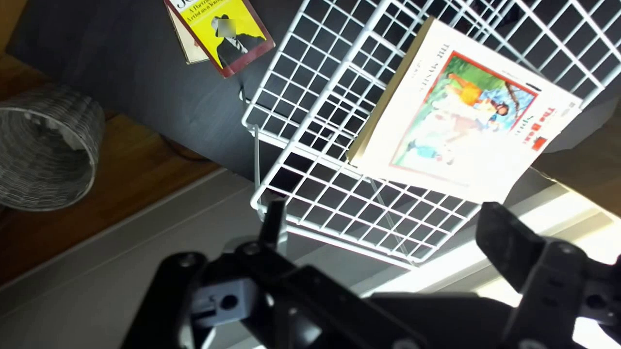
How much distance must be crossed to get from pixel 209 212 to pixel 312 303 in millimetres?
1092

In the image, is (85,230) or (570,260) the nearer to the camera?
(570,260)

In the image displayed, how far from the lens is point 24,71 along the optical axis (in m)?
1.012

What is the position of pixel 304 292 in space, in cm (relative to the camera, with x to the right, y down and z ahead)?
(-0.2, 2.9, 8.8)

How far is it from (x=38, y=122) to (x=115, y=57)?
65.0 centimetres

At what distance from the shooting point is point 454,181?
0.363 meters

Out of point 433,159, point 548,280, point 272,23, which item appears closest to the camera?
point 548,280

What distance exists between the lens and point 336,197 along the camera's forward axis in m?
0.863

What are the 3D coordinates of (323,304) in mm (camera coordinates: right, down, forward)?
(2, 30, 84)

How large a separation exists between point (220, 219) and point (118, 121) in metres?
0.443

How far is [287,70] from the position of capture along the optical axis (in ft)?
2.172

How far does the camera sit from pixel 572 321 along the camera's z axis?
0.078 meters

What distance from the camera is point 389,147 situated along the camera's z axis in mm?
317

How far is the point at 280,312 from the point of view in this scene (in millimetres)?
95

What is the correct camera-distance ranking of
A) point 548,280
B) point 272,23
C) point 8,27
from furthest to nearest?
point 8,27
point 272,23
point 548,280

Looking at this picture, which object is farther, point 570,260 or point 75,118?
point 75,118

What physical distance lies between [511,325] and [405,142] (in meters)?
0.256

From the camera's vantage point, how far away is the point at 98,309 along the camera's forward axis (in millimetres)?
1015

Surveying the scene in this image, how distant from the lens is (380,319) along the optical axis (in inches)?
2.98

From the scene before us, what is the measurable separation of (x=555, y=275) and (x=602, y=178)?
56.7 centimetres

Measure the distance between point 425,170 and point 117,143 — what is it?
109.6 centimetres

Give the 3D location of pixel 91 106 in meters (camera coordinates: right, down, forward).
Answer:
(-0.617, -0.194, 0.991)

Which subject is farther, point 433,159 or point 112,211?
point 112,211
